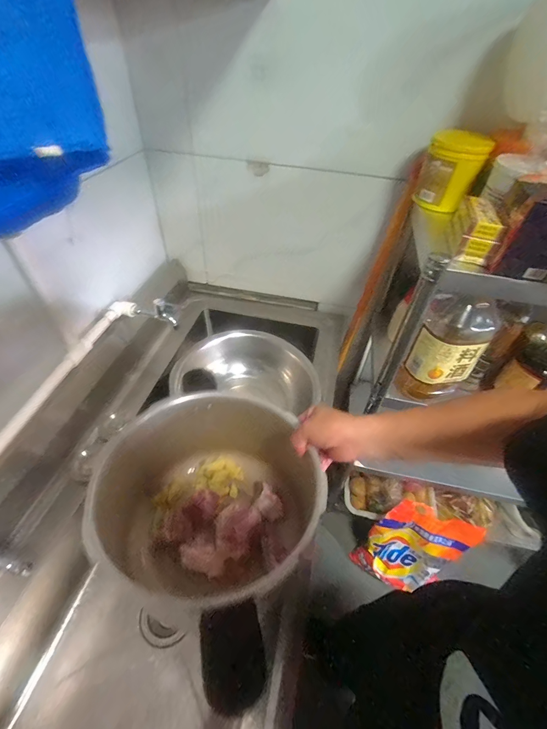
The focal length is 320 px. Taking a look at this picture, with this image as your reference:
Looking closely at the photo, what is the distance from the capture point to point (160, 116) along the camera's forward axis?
832mm

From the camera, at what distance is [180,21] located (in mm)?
687

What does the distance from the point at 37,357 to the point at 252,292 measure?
69.4 centimetres

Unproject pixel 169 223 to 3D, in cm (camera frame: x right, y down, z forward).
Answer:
(-33.5, -45.6, 104.6)

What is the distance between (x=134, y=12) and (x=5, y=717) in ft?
4.482

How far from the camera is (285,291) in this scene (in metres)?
1.159

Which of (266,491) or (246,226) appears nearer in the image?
(266,491)

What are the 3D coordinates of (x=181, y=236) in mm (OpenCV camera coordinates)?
(-304, -424, 1072)

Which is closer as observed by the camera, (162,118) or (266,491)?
(266,491)

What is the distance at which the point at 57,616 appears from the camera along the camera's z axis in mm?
672

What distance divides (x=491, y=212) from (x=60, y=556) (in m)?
1.093

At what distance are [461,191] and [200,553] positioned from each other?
0.825m

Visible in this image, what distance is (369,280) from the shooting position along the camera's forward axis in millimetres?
1000

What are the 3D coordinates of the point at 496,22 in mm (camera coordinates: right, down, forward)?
(335, -513, 487)

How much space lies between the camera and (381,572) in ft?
4.035

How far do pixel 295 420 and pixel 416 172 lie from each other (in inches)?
23.66

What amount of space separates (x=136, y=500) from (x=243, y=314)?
73.0cm

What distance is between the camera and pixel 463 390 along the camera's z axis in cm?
87.1

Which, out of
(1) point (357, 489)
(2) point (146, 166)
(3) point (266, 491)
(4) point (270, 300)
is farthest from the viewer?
(1) point (357, 489)

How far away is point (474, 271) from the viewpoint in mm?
582

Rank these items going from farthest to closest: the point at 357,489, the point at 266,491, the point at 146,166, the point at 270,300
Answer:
1. the point at 357,489
2. the point at 270,300
3. the point at 146,166
4. the point at 266,491

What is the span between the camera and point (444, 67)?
2.226ft

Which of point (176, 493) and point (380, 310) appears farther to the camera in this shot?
point (380, 310)
